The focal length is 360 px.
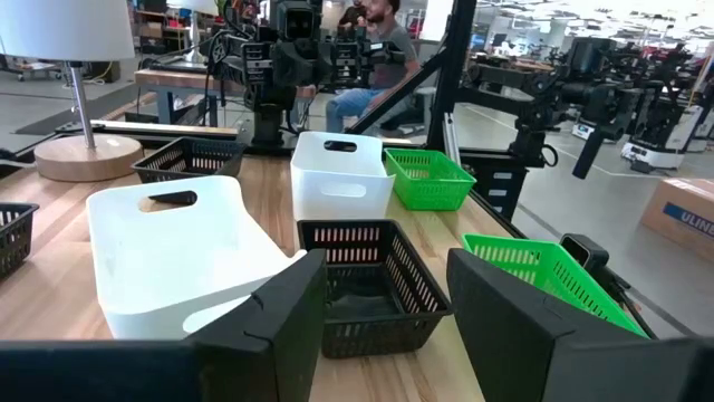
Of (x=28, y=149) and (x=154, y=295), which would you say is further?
(x=28, y=149)

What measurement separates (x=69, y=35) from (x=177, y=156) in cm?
20.5

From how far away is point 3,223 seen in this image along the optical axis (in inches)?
13.80

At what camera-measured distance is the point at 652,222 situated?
2588mm

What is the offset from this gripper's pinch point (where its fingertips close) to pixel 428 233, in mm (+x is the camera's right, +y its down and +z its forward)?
(86, 23, 396)

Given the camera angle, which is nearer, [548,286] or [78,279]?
[78,279]

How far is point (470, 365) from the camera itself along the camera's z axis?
303mm

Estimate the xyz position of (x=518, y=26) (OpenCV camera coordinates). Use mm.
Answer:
(1637, -1837, 3703)

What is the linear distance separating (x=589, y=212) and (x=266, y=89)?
109.33 inches

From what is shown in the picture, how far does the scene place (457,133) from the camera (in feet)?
2.551

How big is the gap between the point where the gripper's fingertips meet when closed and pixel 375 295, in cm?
27.3

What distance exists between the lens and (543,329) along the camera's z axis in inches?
2.45

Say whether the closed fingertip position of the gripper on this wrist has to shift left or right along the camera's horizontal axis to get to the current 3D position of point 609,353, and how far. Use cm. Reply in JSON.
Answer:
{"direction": "right", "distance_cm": 2.5}

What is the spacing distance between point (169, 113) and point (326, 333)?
1.751 m

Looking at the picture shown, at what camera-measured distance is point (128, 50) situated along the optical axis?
529 mm

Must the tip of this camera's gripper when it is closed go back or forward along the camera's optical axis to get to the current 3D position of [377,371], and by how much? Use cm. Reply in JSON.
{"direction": "forward", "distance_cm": 17.8}

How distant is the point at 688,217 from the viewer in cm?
237.7

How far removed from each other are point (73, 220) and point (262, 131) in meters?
0.372

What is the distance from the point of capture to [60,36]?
1.501 ft

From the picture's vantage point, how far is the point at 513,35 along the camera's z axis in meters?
3.738

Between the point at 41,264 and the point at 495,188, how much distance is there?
32.75 inches

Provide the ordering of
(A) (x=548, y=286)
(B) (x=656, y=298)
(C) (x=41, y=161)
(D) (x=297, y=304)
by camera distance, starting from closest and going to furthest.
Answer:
(D) (x=297, y=304) → (A) (x=548, y=286) → (C) (x=41, y=161) → (B) (x=656, y=298)

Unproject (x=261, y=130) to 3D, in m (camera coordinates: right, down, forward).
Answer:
(-0.197, -0.149, 0.726)

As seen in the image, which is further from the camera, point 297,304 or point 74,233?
point 74,233

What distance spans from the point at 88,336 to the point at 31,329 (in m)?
0.044

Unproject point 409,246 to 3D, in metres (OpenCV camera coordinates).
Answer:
(0.052, 0.043, 0.373)

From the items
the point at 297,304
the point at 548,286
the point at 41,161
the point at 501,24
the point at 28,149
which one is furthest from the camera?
the point at 501,24
